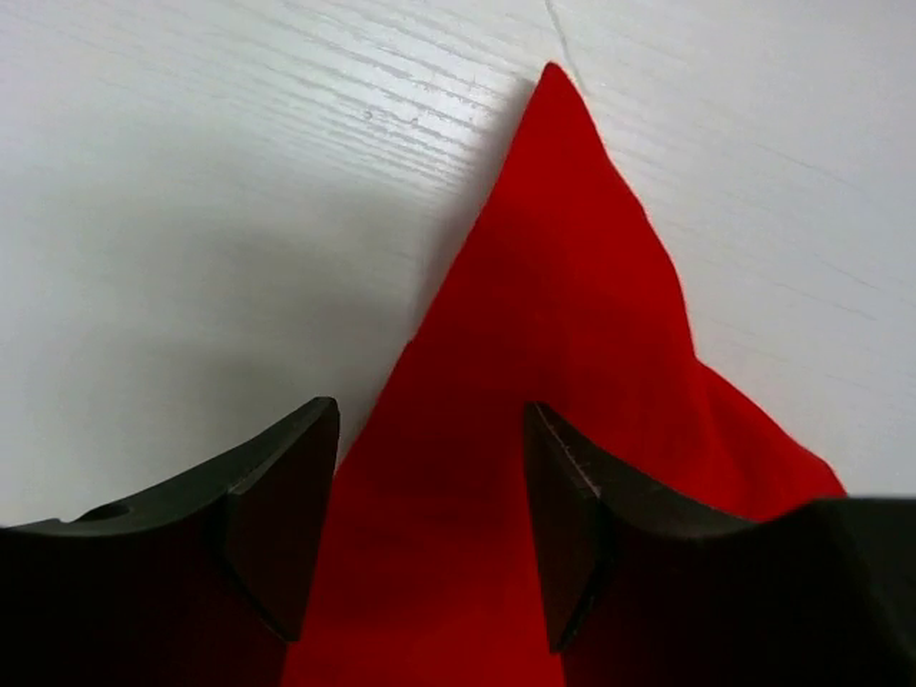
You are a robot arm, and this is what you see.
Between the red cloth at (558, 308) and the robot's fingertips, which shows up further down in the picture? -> the robot's fingertips
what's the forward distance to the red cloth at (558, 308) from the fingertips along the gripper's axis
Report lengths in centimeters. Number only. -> 2.4
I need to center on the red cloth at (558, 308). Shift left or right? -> right
